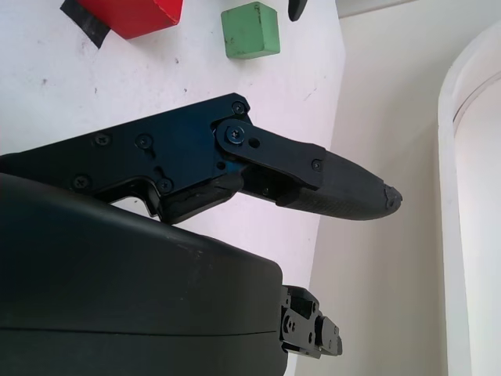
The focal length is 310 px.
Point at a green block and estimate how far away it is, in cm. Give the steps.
Position in the image: (250, 30)
Opposite edges: (224, 34), (278, 26)
Span in pixels = sqrt((278 - 224)^2 + (34 - 26)^2) = 55 px
Real span ≈ 6.4 cm
Distance = focal length * real span / span in pixels = 310 * 6.4 / 55 = 36.1 cm
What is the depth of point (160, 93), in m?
0.262
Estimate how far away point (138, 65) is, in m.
0.239
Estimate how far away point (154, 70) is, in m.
0.255
